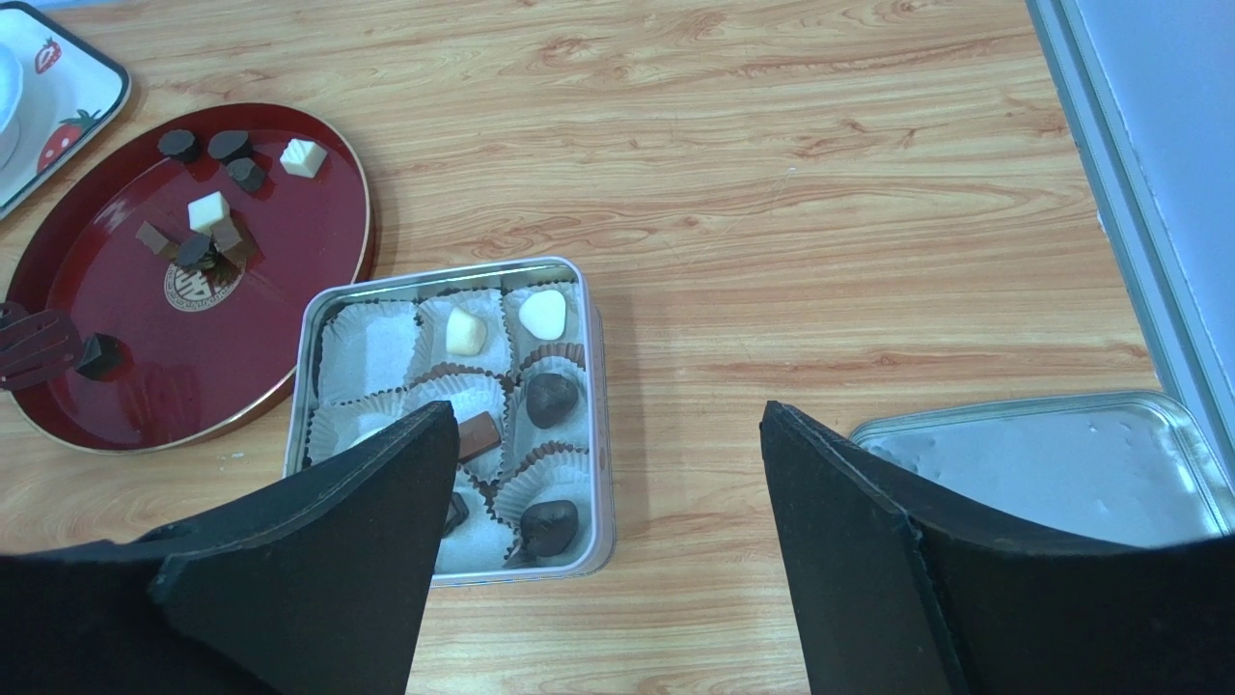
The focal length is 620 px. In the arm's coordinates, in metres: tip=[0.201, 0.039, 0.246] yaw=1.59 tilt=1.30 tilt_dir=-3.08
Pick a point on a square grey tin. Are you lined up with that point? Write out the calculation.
Square grey tin: pixel (597, 434)
Spot straight below the gripper: (668, 535)
Gap right in the image: about -0.035 m
Gap up in the image: about 0.050 m
Image right, in the arm's axes = (cos(yaw), sin(yaw)) = (cos(1.59), sin(1.59)) = (-0.019, 1.000)
Image up, in the arm's axes = (-sin(yaw), cos(yaw)) = (-1.000, -0.019)
Move = gap right * image right + gap up * image up = -0.035 * (-0.019, 1.000) + 0.050 * (-1.000, -0.019) = (-0.049, -0.036) m
Target = tip + move = (0.201, 0.039) + (-0.049, -0.036) = (0.152, 0.003) m
Length of the move = sqrt((-0.049)^2 + (-0.036)^2) = 0.061 m
Lined up (within 0.02 m)? 0.061 >= 0.02, so no
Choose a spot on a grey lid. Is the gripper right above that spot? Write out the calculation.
Grey lid: pixel (1044, 463)
Spot straight below the gripper: (668, 535)
Gap right in the image: about 0.211 m
Gap up in the image: about 0.034 m
Image right, in the arm's axes = (cos(yaw), sin(yaw)) = (cos(1.59), sin(1.59)) = (-0.019, 1.000)
Image up, in the arm's axes = (-sin(yaw), cos(yaw)) = (-1.000, -0.019)
Move = gap right * image right + gap up * image up = 0.211 * (-0.019, 1.000) + 0.034 * (-1.000, -0.019) = (-0.038, 0.210) m
Target = tip + move = (0.201, 0.039) + (-0.038, 0.210) = (0.163, 0.249) m
Length of the move = sqrt((-0.038)^2 + 0.210^2) = 0.213 m
Lined up (within 0.02 m)? 0.213 >= 0.02, so no
